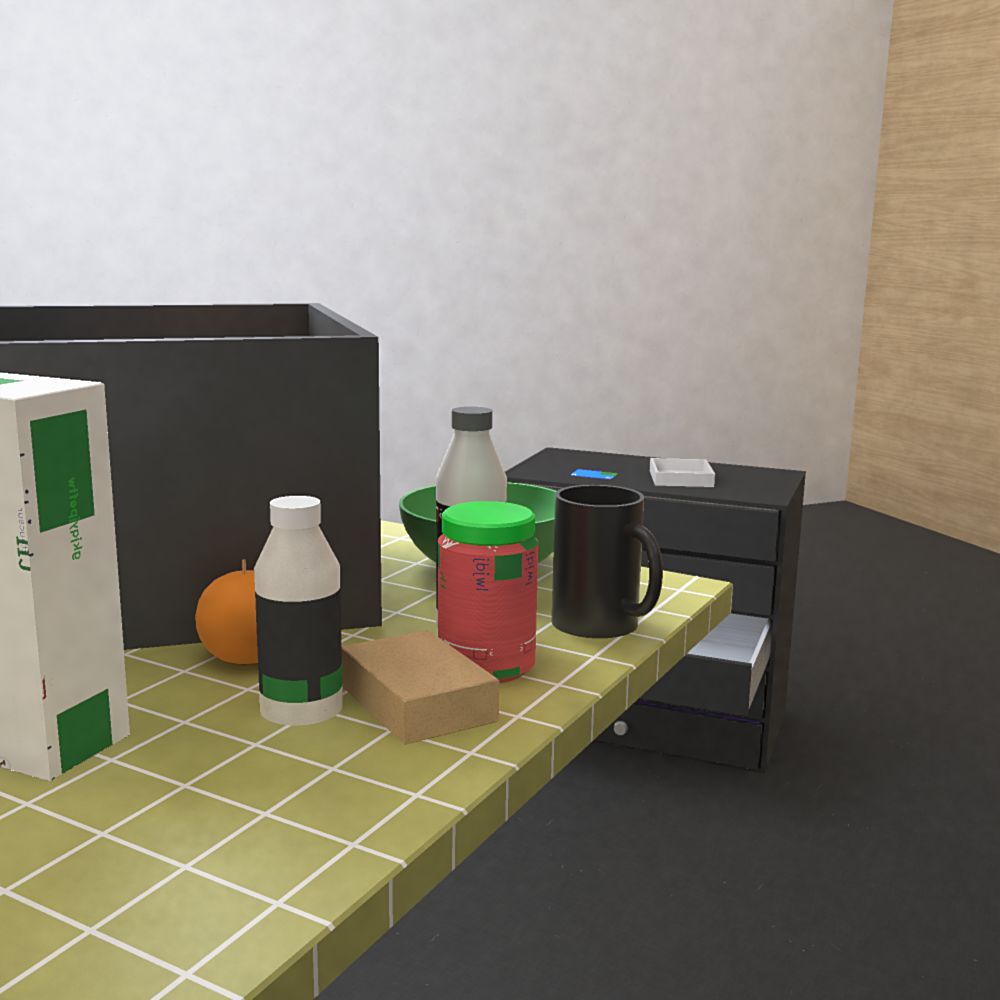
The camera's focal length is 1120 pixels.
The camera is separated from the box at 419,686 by 68 centimetres.
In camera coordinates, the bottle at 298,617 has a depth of 67 centimetres.
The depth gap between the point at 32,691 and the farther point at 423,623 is 26 centimetres.
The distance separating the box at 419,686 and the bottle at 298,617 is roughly 8 centimetres.
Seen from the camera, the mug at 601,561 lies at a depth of 82 centimetres.
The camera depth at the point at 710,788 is 215 centimetres.
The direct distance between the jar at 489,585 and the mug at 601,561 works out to 12 centimetres.
